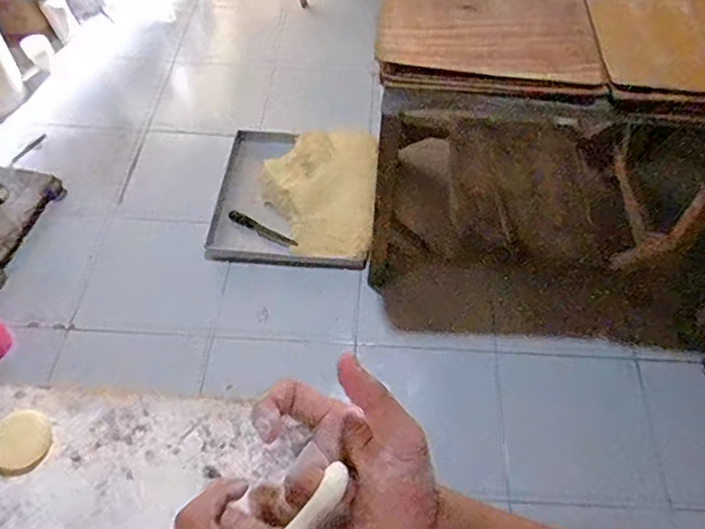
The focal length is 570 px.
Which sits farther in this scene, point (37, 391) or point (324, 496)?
point (37, 391)

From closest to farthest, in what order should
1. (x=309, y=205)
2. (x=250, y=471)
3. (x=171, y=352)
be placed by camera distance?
(x=250, y=471), (x=171, y=352), (x=309, y=205)

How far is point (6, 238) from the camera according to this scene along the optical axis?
179.6cm

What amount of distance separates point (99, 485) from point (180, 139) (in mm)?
1821

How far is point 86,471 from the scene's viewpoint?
0.48 m

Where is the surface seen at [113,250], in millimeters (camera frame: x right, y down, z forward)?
(-770, -46, 1871)

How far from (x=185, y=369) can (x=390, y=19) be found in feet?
3.58

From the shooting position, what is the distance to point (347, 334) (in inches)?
65.31

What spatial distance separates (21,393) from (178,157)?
1666mm

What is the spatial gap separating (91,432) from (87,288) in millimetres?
1420

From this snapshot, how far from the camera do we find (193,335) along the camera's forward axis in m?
1.67

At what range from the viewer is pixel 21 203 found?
6.258 feet

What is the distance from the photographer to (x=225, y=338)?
5.507 ft

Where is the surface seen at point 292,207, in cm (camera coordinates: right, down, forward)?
(-20.0, -19.1, 190.5)

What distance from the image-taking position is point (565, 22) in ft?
3.90

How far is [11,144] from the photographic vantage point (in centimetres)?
210.5

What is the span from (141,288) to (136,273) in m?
0.06

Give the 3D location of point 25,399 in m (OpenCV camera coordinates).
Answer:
(-0.286, 0.118, 0.512)

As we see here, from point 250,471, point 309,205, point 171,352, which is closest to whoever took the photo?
point 250,471

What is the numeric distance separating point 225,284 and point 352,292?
0.40 meters

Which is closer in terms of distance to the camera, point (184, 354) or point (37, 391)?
point (37, 391)

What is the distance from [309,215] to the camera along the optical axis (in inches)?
74.04

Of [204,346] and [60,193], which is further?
[60,193]
